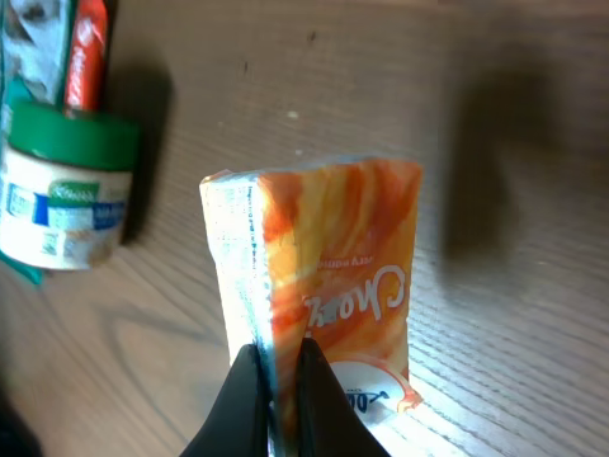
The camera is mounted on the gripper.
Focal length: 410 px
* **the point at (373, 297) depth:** 0.103 m.
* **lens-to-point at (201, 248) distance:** 0.227 m.
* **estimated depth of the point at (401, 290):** 0.109 m.
